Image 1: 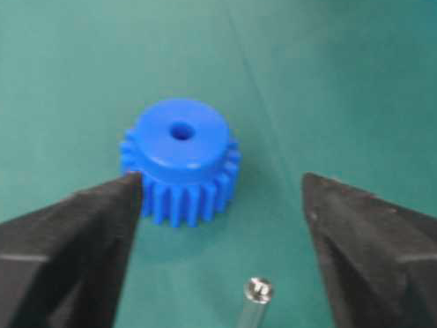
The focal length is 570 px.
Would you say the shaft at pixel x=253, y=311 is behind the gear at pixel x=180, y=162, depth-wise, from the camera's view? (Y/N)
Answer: N
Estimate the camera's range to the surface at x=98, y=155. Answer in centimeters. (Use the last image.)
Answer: Roughly 33.9 cm
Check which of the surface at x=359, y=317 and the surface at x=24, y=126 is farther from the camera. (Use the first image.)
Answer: The surface at x=24, y=126
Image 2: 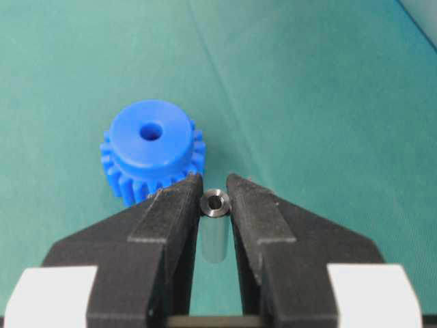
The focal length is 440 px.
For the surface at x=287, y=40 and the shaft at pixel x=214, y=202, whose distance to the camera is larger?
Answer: The surface at x=287, y=40
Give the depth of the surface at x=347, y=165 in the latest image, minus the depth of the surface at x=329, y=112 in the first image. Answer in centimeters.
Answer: -7.3 cm
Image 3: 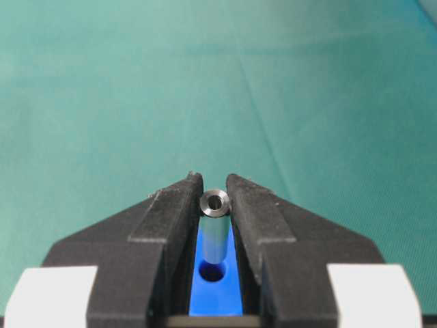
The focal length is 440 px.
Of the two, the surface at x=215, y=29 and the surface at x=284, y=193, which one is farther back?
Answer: The surface at x=215, y=29
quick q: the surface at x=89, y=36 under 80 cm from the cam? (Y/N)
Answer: Y
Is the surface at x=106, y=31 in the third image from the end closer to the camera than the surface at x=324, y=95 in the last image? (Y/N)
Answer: N
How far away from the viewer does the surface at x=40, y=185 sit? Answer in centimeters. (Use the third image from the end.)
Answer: Roughly 32.1 cm
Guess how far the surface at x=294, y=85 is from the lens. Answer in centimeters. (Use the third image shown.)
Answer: Roughly 35.0 cm
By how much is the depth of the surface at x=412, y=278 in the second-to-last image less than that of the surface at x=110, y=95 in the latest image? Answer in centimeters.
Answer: 6.3 cm
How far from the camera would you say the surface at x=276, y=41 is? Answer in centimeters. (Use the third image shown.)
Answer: Roughly 37.6 cm
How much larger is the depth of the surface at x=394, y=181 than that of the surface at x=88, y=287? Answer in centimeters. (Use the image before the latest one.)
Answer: Roughly 23.6 cm
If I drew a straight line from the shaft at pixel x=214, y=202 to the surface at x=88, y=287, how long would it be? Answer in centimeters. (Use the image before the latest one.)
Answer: Roughly 8.8 cm
